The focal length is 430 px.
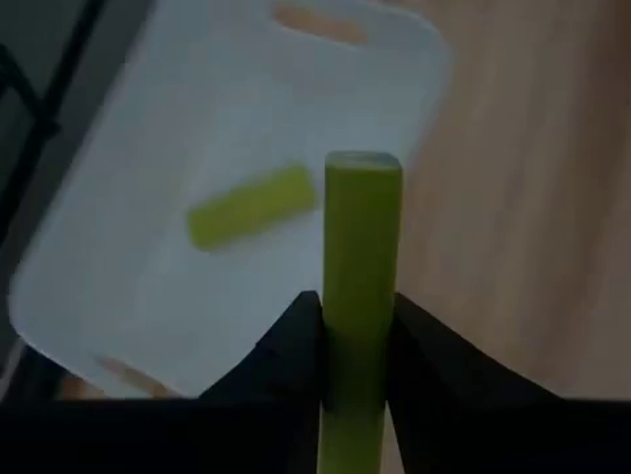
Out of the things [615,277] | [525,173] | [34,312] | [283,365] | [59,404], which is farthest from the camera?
[525,173]

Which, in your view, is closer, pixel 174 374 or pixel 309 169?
pixel 174 374

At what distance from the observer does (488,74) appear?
0.253 m

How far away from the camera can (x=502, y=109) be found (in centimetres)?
24.7

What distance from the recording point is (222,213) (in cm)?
25.3

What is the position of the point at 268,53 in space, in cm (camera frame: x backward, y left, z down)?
(-24.3, 2.7, -10.4)

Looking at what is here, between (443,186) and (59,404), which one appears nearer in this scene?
(59,404)

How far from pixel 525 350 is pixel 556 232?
0.065 metres

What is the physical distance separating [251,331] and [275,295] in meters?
0.024

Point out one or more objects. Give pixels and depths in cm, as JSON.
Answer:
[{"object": "yellow-green block", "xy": [362, 250], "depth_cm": 8.1}]

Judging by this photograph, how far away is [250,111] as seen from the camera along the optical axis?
270 millimetres

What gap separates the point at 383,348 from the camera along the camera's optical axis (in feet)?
0.283

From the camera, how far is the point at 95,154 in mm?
201

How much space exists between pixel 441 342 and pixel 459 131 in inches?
7.92

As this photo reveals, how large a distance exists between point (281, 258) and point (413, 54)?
0.425ft

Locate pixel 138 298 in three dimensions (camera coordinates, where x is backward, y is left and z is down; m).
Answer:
(-0.244, 0.102, 0.035)

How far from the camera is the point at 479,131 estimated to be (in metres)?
0.247

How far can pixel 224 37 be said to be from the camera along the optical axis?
0.760 ft
